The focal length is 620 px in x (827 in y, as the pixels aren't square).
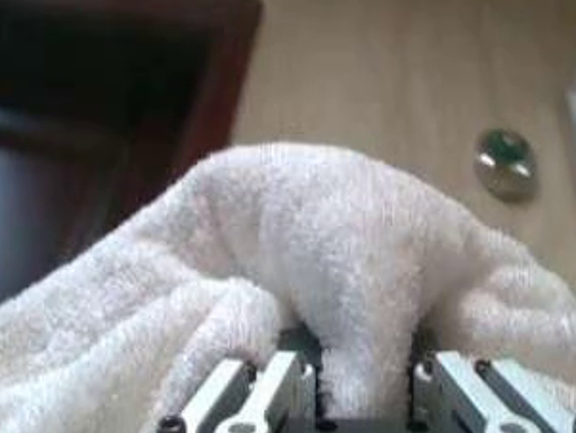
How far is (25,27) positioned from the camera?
110.2cm

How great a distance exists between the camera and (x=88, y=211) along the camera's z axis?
1.005 metres

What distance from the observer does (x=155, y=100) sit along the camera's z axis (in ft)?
3.683

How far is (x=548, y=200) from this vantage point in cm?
87.9

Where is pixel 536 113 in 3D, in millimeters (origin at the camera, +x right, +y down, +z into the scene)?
(412, -127, 993)

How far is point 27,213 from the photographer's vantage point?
997 mm

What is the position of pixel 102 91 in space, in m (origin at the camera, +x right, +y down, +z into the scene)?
(-0.336, -0.173, 1.132)

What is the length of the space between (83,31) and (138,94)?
12.5 cm

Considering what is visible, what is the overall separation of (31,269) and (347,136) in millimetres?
487

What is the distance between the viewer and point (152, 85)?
111.8 cm

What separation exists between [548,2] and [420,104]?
0.409 m

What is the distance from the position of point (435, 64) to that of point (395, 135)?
0.179 metres

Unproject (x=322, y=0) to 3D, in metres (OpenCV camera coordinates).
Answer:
(0.066, -0.313, 1.169)

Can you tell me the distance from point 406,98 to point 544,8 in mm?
396

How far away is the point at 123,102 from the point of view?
1.130 meters

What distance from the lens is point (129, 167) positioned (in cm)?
106.3

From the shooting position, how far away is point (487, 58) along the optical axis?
108.1 centimetres

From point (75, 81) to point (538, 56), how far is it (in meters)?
0.846
